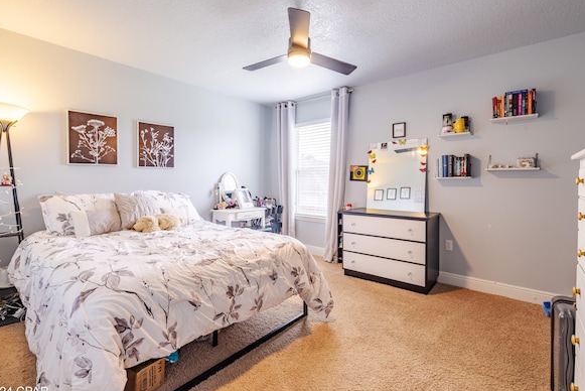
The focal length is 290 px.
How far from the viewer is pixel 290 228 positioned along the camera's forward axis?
4762 mm

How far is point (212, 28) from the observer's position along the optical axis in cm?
254

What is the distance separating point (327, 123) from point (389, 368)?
132 inches

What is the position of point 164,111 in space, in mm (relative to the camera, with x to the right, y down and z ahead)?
(-1631, -1075, 3751)

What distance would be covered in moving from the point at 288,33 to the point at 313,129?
2.01m

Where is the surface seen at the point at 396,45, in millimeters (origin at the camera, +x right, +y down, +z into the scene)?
(1001, -1441, 2786)

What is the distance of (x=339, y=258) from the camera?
410 cm

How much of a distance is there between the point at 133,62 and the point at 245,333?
3.09 metres

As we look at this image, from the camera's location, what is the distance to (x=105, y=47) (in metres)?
2.94

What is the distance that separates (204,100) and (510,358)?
4.27 meters

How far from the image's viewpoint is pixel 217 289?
171cm

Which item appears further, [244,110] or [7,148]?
[244,110]

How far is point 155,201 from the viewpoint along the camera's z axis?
122 inches

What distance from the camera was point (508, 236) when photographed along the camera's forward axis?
2910 mm

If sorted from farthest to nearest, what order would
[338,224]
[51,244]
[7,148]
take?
1. [338,224]
2. [7,148]
3. [51,244]

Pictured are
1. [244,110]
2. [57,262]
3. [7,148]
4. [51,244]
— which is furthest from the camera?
[244,110]

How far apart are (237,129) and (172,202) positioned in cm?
182

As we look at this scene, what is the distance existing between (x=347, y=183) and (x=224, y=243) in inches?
95.4

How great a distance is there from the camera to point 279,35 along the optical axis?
8.68ft

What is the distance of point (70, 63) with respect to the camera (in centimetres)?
301

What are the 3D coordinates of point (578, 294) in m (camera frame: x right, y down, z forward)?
(1.27, 0.44, 1.27)

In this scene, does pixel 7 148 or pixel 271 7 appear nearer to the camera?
pixel 271 7

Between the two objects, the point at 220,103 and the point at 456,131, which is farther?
the point at 220,103
